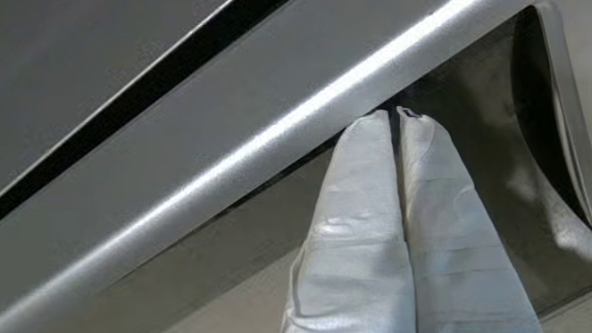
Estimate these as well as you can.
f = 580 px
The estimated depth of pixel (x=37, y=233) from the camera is 13.7 cm.
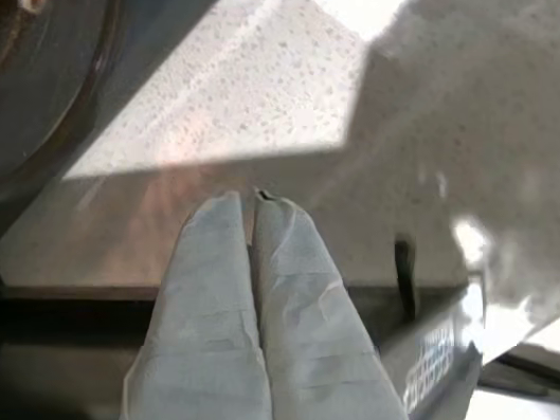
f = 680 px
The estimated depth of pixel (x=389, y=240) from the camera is 38.3 cm.
